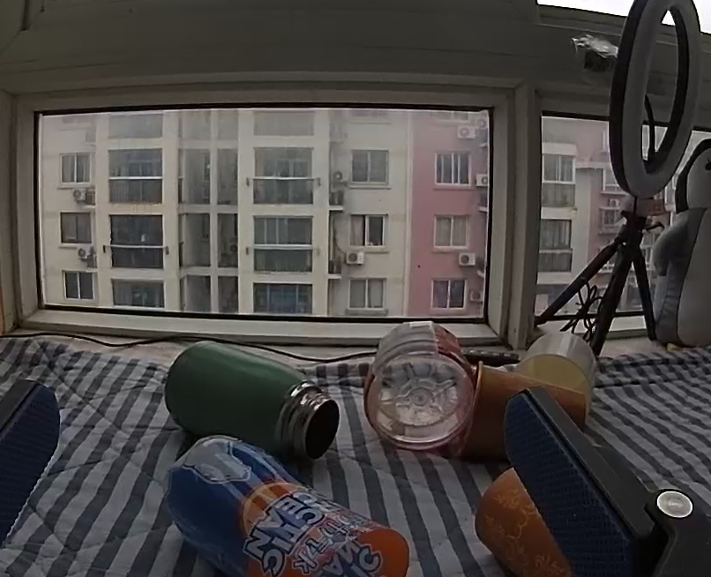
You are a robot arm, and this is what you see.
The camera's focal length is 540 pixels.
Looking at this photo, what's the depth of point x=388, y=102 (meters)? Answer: 0.662
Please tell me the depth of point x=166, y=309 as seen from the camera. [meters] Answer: 0.723
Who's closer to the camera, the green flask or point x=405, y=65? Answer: green flask
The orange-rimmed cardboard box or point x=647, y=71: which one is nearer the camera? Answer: Not in view.
